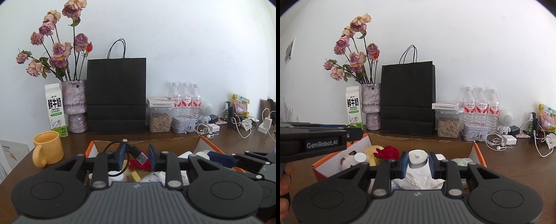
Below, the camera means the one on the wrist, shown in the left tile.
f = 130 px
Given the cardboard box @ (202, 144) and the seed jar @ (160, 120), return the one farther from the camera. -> The seed jar.
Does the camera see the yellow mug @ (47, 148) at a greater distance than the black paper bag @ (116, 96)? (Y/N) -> N.
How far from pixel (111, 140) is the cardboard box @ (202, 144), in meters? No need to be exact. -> 0.34 m.
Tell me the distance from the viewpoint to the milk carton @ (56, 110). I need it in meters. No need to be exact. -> 0.46 m.
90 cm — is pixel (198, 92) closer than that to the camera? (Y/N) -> Y.
